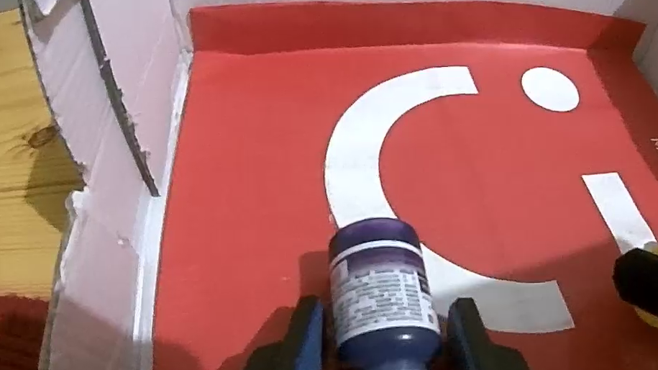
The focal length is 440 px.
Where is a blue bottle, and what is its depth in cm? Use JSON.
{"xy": [386, 328], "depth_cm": 10.1}
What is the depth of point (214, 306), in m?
0.128
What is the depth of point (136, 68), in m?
0.130
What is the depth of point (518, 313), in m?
0.137
